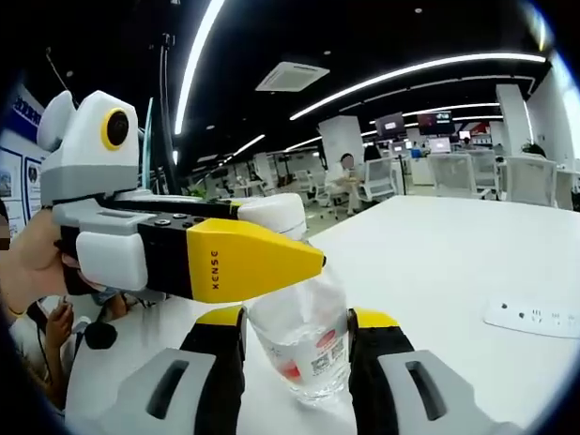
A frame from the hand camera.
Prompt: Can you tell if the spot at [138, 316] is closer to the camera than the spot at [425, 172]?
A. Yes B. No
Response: A

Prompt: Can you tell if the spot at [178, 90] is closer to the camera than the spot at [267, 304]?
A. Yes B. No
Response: B

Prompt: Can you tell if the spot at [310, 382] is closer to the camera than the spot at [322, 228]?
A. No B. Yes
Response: B

